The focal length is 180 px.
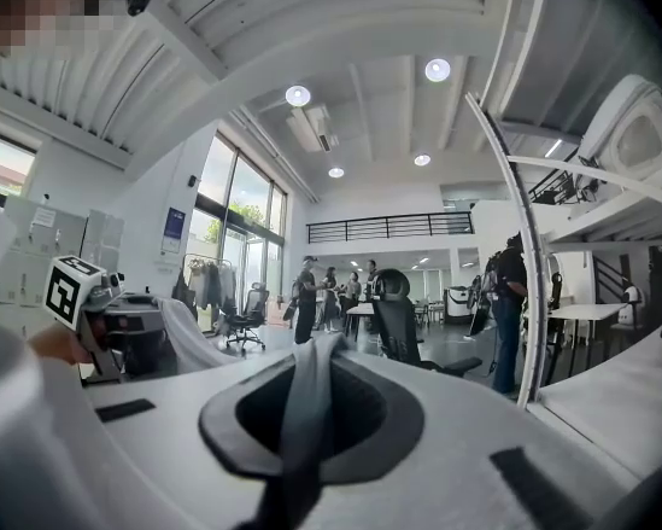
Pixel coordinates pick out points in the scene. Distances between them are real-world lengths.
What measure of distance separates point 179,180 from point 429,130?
276.56 inches

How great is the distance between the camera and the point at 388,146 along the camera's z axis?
564.1cm

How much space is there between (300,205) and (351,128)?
3203 millimetres

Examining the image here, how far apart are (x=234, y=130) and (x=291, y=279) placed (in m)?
4.448

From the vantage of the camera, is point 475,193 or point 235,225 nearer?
point 235,225

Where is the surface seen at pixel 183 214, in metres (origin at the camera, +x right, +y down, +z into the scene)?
(-2.351, -0.803, 2.320)

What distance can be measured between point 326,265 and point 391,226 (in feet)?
9.864

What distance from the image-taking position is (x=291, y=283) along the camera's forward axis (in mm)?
5745

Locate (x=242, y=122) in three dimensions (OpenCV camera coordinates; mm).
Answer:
(-1940, -3211, 3139)

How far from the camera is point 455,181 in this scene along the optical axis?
18.082 ft

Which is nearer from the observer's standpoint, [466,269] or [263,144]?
[263,144]

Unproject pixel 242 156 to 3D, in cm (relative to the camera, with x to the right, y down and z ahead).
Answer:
(-228.5, -285.9, 398.8)

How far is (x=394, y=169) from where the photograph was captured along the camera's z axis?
20.319ft

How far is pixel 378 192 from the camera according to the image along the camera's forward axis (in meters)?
6.334

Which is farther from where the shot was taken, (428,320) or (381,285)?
(428,320)

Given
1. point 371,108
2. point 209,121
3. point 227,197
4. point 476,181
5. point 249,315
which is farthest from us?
point 476,181

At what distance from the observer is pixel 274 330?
419.9 centimetres

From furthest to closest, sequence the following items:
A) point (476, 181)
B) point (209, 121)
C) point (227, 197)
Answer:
1. point (476, 181)
2. point (227, 197)
3. point (209, 121)

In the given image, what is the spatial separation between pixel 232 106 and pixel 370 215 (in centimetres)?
584.4

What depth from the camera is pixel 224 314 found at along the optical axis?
2.980 metres

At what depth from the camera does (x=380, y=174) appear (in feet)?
20.818

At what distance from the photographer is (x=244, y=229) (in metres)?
4.139

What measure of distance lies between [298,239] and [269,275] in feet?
5.836
